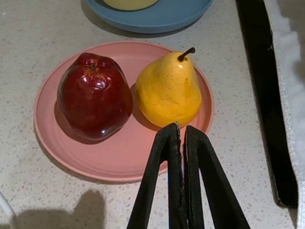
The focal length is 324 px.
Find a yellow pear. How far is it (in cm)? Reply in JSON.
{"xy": [169, 90], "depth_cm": 31.4}
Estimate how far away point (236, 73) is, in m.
0.426
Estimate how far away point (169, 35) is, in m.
0.465
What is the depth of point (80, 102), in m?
0.299
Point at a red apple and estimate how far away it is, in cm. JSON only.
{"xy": [93, 97], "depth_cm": 29.6}
